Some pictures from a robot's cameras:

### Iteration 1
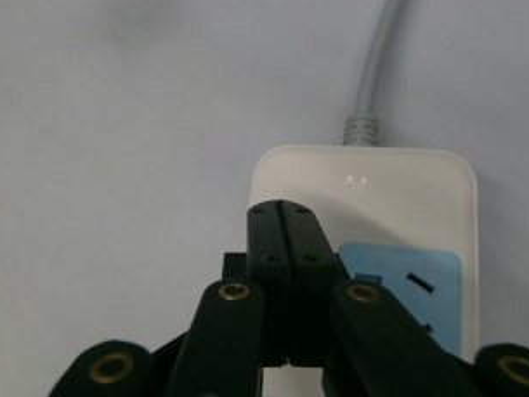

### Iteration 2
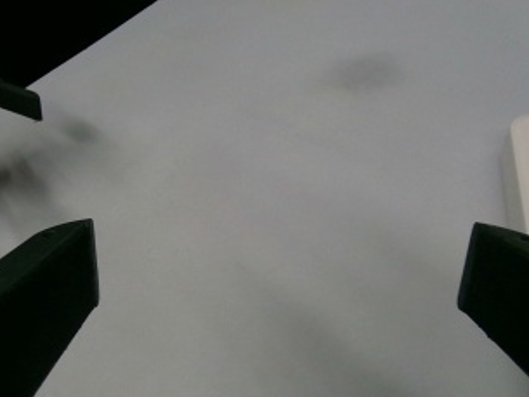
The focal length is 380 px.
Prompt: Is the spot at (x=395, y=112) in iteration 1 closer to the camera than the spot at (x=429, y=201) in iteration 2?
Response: Yes

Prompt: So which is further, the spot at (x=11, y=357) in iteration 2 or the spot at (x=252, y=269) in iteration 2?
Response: spot at (x=252, y=269) in iteration 2

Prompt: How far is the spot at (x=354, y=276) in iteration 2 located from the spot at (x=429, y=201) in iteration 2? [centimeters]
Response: 6.5

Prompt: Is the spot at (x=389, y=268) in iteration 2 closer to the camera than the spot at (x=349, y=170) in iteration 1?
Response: No

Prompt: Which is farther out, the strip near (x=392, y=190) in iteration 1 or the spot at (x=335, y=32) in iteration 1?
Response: spot at (x=335, y=32) in iteration 1

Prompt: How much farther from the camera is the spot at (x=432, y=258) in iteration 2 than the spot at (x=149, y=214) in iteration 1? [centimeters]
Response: 3.7

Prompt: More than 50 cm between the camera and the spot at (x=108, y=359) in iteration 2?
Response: No

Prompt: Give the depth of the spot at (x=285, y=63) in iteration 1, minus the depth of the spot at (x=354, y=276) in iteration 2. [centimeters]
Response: -3.3

